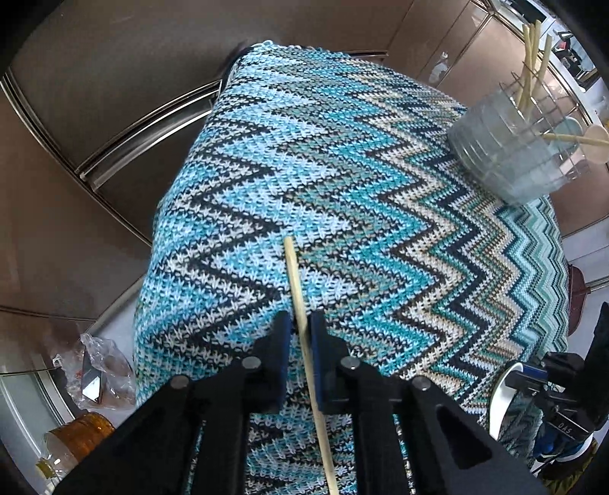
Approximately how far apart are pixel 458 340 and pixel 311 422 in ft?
0.389

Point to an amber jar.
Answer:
(80,438)

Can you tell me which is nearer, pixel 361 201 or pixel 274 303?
pixel 274 303

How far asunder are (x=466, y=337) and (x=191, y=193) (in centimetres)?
21.8

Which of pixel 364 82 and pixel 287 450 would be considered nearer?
pixel 287 450

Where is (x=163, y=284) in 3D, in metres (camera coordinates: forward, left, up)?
(0.112, 0.076, -0.015)

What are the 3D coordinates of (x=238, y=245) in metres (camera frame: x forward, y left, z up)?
(0.126, 0.035, 0.006)

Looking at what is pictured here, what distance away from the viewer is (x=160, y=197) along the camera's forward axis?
287 millimetres

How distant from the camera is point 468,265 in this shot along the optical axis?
15.4 centimetres

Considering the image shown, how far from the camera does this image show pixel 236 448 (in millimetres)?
42

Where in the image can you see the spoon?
(501, 400)

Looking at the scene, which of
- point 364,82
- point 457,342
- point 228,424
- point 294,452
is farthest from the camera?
point 364,82

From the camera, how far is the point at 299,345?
11.9cm

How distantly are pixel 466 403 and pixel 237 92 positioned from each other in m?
0.319

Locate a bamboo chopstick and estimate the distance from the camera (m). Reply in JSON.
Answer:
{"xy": [295, 278], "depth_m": 0.126}

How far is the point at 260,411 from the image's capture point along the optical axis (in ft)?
0.212

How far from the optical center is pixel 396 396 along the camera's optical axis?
6.4cm

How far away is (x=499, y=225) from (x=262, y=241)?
0.769 ft

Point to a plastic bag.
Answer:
[99, 377]

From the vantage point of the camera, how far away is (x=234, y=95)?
0.511ft

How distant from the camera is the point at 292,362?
0.381 feet

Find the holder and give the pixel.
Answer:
(510, 160)

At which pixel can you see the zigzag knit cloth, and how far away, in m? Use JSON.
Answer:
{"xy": [381, 229], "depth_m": 0.145}
